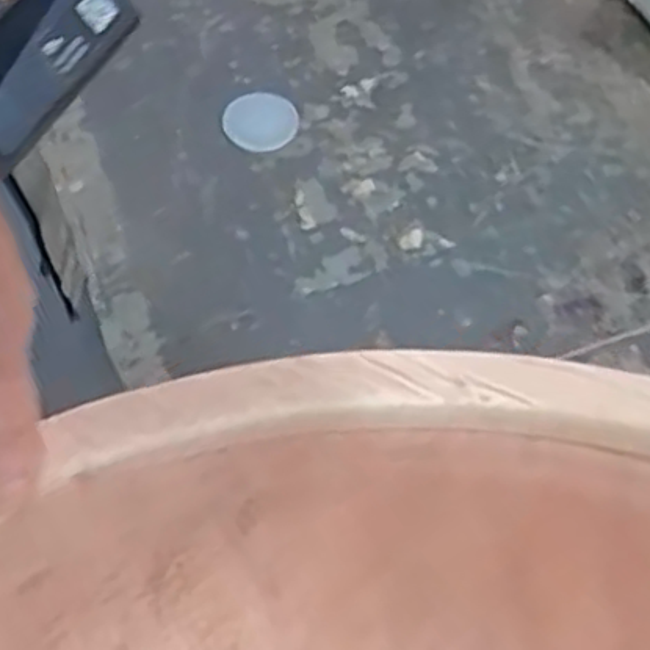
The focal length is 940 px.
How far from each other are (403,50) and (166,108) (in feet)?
1.355

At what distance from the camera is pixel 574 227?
1.425m

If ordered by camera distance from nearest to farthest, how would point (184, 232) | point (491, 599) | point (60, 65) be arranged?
point (60, 65) → point (491, 599) → point (184, 232)

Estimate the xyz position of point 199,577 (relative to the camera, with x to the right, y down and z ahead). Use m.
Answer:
(-0.038, 0.072, 0.284)

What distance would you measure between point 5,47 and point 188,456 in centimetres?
13.8

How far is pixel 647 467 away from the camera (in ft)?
1.034

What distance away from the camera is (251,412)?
0.290m

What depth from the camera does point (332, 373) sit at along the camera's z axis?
0.297 metres

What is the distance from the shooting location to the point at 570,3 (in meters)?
1.652

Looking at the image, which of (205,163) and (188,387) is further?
(205,163)

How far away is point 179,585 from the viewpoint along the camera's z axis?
282mm

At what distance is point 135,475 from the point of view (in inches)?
11.59

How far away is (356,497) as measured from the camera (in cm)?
30.0

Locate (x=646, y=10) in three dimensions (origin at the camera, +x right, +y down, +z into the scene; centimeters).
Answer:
(54.3, -54.0, 161.6)

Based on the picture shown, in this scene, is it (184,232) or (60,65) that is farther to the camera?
(184,232)

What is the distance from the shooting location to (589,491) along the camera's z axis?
311 mm

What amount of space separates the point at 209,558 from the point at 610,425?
0.420 ft

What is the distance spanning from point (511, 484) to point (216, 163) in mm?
1166

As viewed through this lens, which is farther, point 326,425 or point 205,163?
point 205,163

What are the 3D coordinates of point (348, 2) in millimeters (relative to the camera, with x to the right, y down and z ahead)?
(42, -568, 1603)

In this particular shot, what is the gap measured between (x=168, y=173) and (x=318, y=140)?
0.788 feet

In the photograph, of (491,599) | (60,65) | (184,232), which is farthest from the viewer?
(184,232)

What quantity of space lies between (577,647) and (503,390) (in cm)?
7.2
